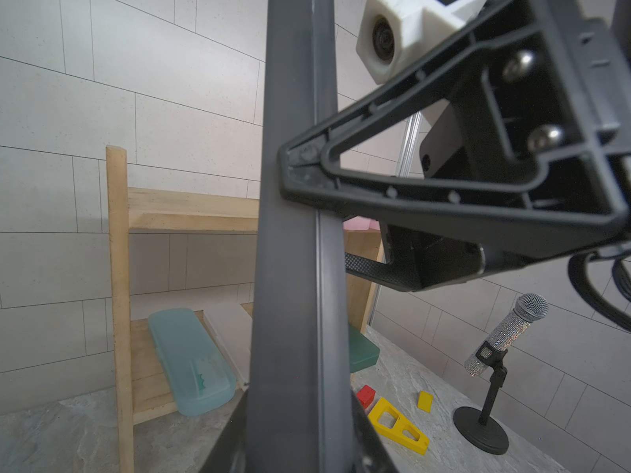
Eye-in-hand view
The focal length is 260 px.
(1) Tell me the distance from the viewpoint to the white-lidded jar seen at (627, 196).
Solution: I can't see the white-lidded jar here.
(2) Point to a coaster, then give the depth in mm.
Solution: This photo doesn't show any coaster.
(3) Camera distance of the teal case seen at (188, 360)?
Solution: 341 mm, roughly.
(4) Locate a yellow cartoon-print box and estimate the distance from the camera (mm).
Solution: This image doesn't seem to have a yellow cartoon-print box in it.
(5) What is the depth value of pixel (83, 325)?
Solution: 494 mm or so.
